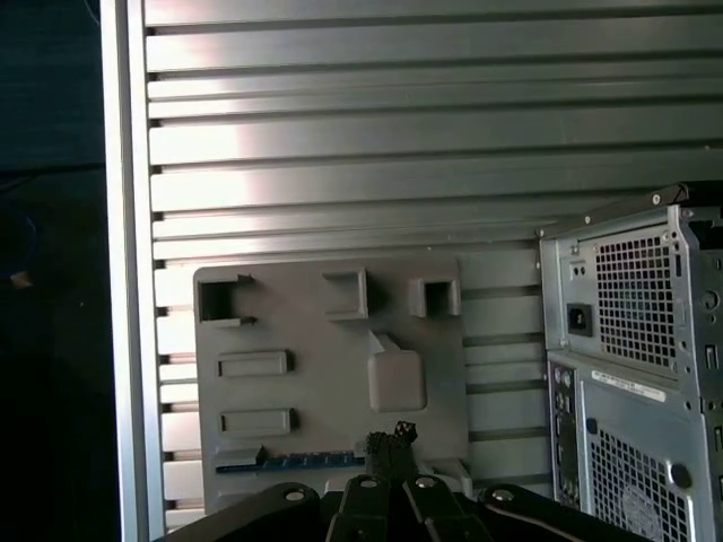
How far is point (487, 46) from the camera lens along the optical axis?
1.251ft

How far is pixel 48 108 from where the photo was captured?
1204 millimetres

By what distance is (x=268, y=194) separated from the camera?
37.3 cm

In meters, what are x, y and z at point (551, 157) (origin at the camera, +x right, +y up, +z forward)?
(0.164, 0.102, 0.380)

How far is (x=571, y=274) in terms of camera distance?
34.9cm

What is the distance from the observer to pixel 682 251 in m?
0.210

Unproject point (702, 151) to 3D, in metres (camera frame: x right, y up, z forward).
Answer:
(0.296, 0.108, 0.383)

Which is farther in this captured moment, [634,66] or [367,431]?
[634,66]

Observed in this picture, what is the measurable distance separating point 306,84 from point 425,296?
0.206 meters

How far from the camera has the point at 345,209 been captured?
37.4 cm

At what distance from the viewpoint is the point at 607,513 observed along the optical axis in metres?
0.290

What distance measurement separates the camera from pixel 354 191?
37.5 centimetres

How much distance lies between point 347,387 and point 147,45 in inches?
13.12

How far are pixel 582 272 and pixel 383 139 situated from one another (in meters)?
0.190

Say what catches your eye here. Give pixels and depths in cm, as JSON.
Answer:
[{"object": "grey holder block", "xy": [318, 374], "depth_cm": 36.2}, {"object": "thin stick", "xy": [296, 461], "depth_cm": 35.0}]

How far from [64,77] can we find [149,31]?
1.095m

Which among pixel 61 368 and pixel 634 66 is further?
pixel 61 368
